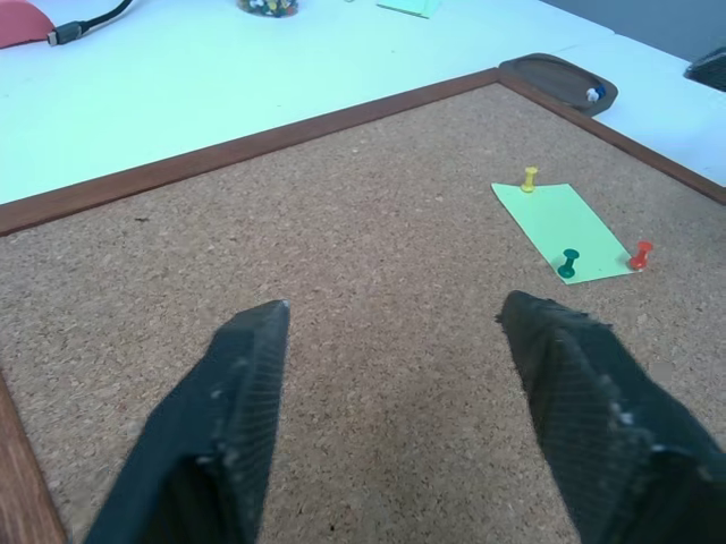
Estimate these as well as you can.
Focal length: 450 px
Query: Tell me the distance from the viewpoint to the red pushpin located at (641, 255).
Result: 21.5 cm
Query: Tell me the distance from the viewpoint to the green pushpin located at (567, 263).
Result: 20.7 cm
Query: Tell me the distance from the viewpoint to the yellow pushpin located at (529, 178).
Result: 25.0 cm
Query: Tell me the distance from the viewpoint to point (376, 506).
Result: 13.0 cm
Query: Tell me the distance from the viewpoint to point (448, 449).
Result: 14.5 cm
Query: Tell me the distance from the viewpoint to point (362, 164).
Result: 24.9 cm
Query: Between point (150, 78) and point (23, 376), what's closest to the camera?
Result: Point (23, 376)
Query: What's farther from the viewpoint: point (150, 317) or point (616, 230)?
Result: Point (616, 230)
